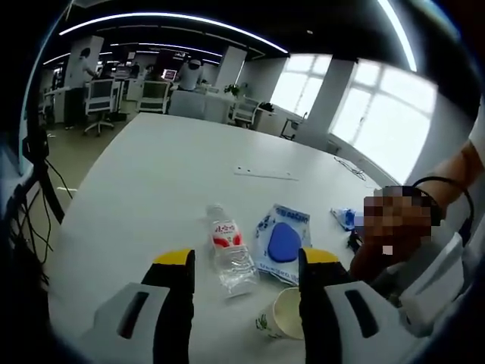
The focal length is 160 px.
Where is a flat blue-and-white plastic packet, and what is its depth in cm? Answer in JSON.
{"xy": [281, 241], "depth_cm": 31.4}
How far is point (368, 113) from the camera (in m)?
1.90
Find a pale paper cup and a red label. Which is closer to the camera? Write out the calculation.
Pale paper cup: at (281, 312), depth ≈ 15.2 cm
Red label: at (226, 236), depth ≈ 22.9 cm
Compare the depths: 15.2 < 22.9
Closer to the camera: pale paper cup
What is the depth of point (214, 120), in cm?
107.5
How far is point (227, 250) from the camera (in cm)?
21.2
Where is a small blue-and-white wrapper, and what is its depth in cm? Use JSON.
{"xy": [343, 218], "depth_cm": 46.5}
